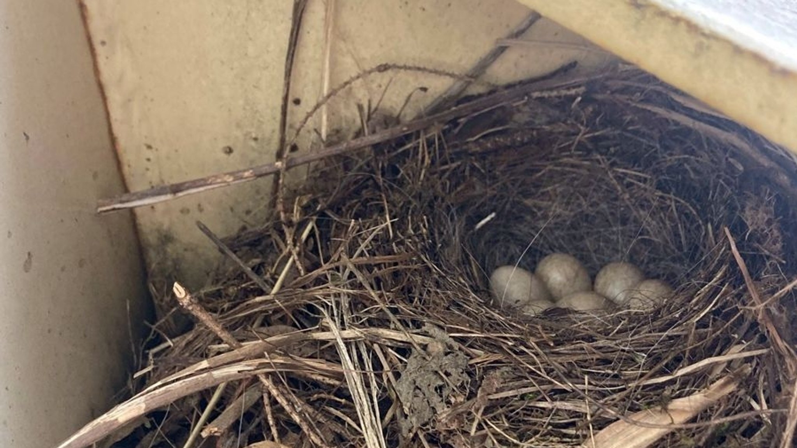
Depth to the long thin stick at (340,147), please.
33.6 centimeters
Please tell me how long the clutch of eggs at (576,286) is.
5.7 centimeters
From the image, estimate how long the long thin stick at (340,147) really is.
15.7 centimeters
